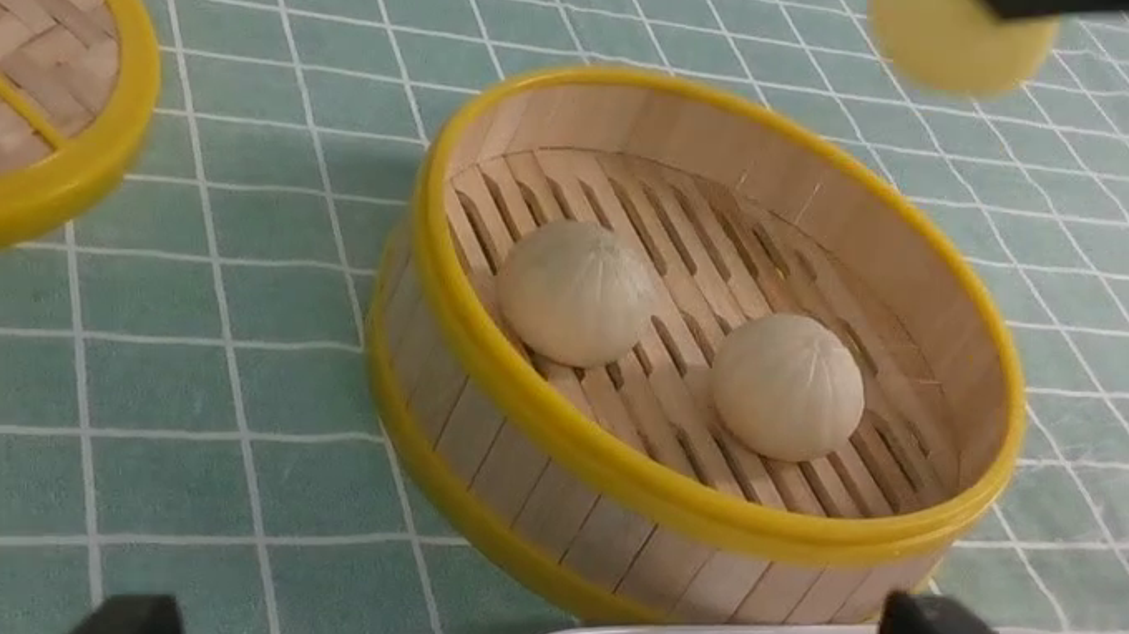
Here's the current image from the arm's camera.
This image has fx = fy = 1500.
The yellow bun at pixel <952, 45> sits 470 mm from the camera.
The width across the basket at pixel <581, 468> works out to 194 mm.
